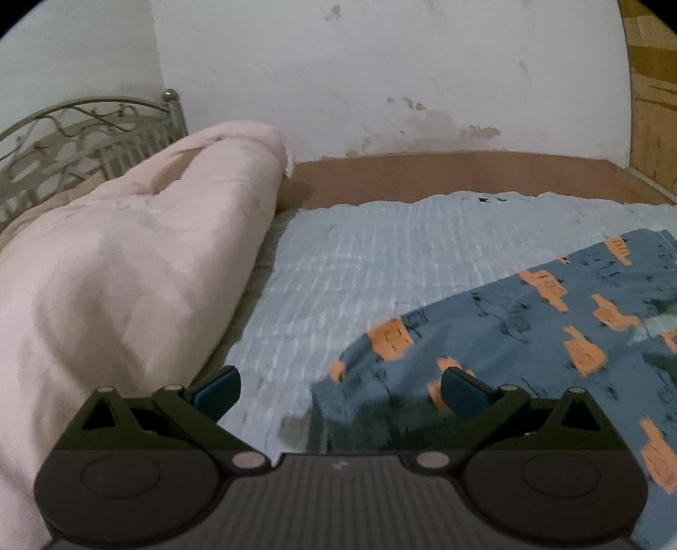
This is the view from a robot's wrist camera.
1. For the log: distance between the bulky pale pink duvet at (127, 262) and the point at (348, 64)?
About 124 cm.
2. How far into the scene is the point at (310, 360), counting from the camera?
Somewhere near 30 cm.
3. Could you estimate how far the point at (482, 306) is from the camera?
I'd say 31 cm.
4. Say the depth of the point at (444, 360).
Depth: 25 cm.
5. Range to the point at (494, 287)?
It's 33 cm away.
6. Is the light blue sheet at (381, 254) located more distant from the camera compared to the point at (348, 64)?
No.
